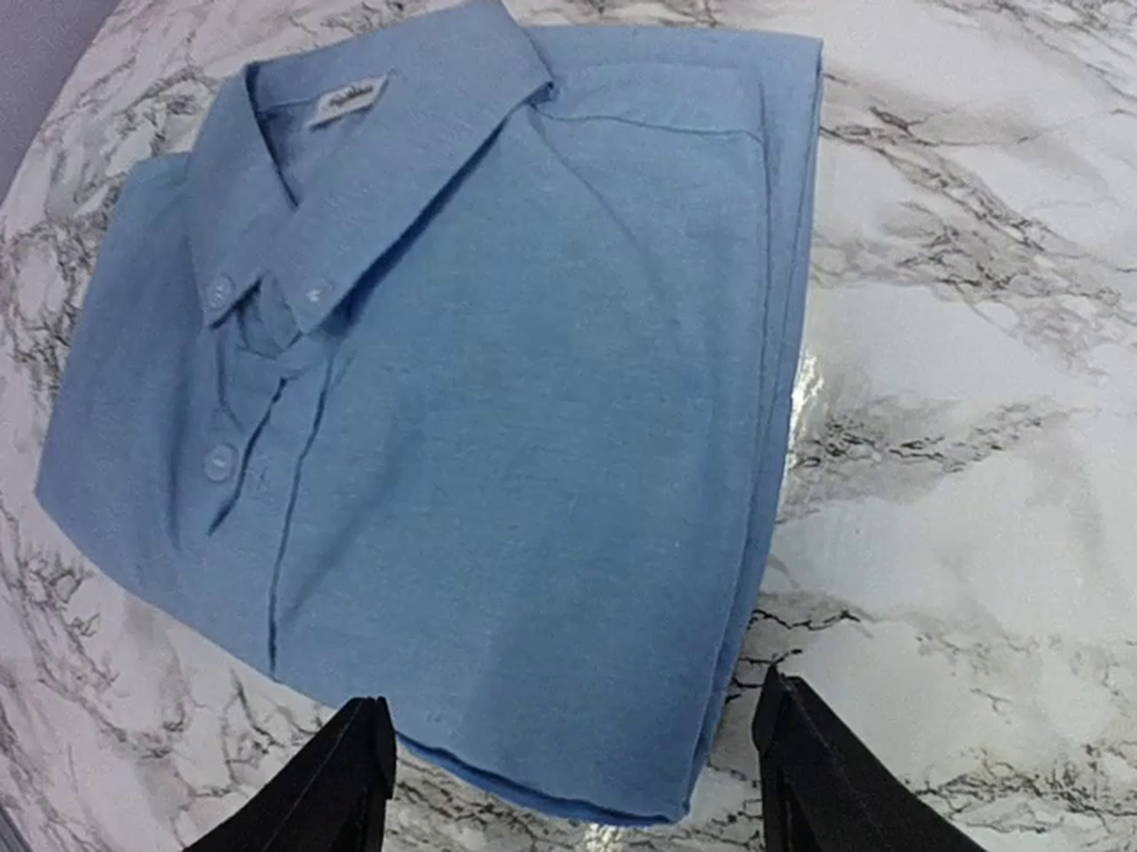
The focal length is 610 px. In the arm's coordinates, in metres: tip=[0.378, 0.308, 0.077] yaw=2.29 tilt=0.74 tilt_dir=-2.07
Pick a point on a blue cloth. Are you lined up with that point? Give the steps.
Blue cloth: at (420, 416)
Spot straight below the gripper: (615, 685)
Offset right in the image ≈ -0.051 m
Offset up in the image ≈ 0.069 m
Image right, in the arm's axes = (cos(yaw), sin(yaw)) = (cos(2.29), sin(2.29)) = (-0.659, 0.752)
Image up, in the arm's axes = (-sin(yaw), cos(yaw)) = (-0.752, -0.659)
Move = offset right × image right + offset up × image up = -0.051 × (-0.659, 0.752) + 0.069 × (-0.752, -0.659) = (-0.018, -0.084) m
Target = tip + move = (0.378, 0.308) + (-0.018, -0.084) = (0.360, 0.224) m
Distance to move = √((-0.018)² + (-0.084)²) = 0.086 m
Lined up (within 0.02 m)? 0.086 ≥ 0.02, so no
